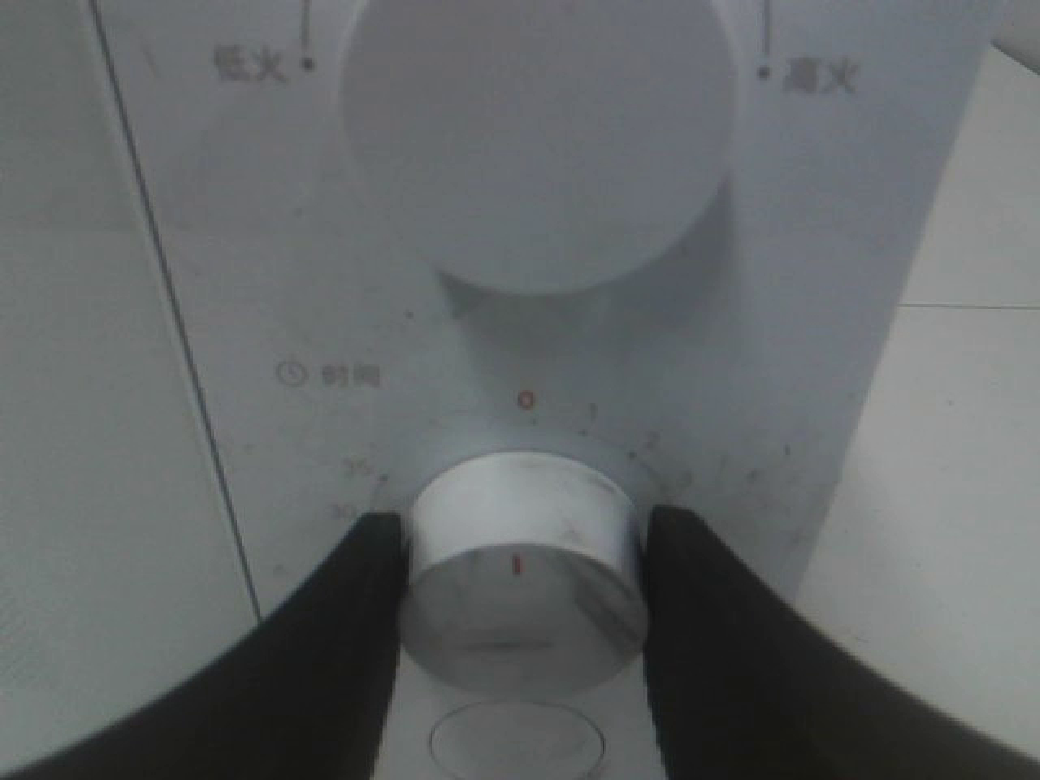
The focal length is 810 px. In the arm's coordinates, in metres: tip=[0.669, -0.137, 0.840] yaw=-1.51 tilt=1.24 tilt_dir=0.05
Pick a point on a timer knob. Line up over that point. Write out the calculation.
Timer knob: pixel (520, 577)
Where the gripper would land: (520, 569)
Gap right in the image ~ 0.000 m
Gap up in the image ~ -0.008 m
Image right, in the arm's axes = (cos(yaw), sin(yaw)) = (cos(-1.51), sin(-1.51)) = (0.061, -0.998)
Image up, in the arm's axes = (-sin(yaw), cos(yaw)) = (0.998, 0.061)
Move = gap right * image right + gap up * image up = 0.000 * (0.061, -0.998) + (-0.008) * (0.998, 0.061) = (-0.008, 0.000) m
Target = tip + move = (0.669, -0.137) + (-0.008, 0.000) = (0.661, -0.137) m
Length of the move = sqrt((-0.008)**2 + 0.000**2) = 0.008 m
Lined up to begin with (within 0.02 m)? 0.008 < 0.02, so yes
